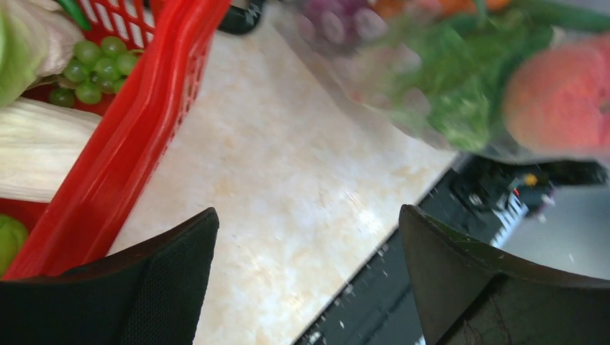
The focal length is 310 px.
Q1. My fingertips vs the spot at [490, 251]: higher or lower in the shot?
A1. higher

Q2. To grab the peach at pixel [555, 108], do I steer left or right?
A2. right

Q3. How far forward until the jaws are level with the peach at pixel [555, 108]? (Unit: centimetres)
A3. 6.8 cm

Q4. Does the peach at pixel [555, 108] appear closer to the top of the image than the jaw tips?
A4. yes

